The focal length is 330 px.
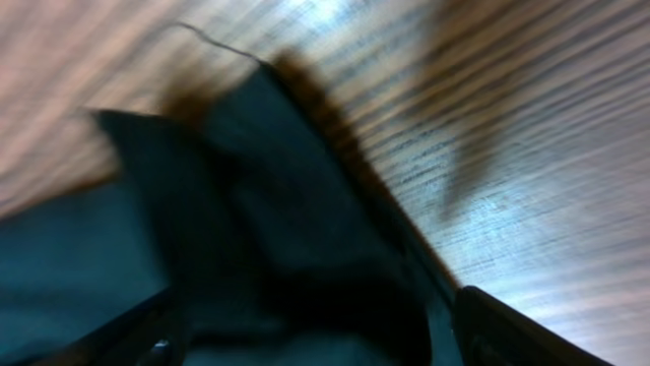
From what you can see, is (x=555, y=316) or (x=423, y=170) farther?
(x=555, y=316)

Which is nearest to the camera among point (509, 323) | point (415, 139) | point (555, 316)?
point (509, 323)

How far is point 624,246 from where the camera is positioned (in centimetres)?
9.5

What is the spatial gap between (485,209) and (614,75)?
44 millimetres

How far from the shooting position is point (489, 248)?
10.6 cm

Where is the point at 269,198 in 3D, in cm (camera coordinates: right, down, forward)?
(-1.7, 0.6, 10.9)

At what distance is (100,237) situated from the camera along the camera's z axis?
0.438ft

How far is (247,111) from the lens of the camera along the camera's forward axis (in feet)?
0.311

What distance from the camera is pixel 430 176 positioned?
0.096 metres

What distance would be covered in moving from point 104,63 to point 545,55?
118 mm

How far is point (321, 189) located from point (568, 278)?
85mm

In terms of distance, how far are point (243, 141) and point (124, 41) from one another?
0.043 meters

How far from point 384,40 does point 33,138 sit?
131 mm

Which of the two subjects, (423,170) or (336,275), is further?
(336,275)

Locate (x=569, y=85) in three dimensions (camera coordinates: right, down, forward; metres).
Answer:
(0.057, -0.022, 0.075)

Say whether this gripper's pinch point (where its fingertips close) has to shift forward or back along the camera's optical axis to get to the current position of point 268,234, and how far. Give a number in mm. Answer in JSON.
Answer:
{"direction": "forward", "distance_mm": 19}

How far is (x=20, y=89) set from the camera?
0.110 m

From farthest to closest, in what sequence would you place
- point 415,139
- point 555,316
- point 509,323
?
point 555,316 → point 415,139 → point 509,323

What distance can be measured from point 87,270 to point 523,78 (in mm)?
175

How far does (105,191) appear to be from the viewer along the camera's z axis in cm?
12.4

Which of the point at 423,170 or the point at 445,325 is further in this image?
the point at 445,325

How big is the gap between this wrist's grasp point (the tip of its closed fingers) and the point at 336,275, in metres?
0.023

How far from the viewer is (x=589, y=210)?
9.2cm

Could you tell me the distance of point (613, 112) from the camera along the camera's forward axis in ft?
0.251

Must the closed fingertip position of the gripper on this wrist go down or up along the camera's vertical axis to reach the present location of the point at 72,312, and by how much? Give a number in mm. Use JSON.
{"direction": "down", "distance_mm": 28}

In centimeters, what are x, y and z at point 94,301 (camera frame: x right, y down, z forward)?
(-10.4, 5.5, 15.0)

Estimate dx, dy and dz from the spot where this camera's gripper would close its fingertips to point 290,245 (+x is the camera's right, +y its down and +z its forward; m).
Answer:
(-0.011, -0.013, 0.020)
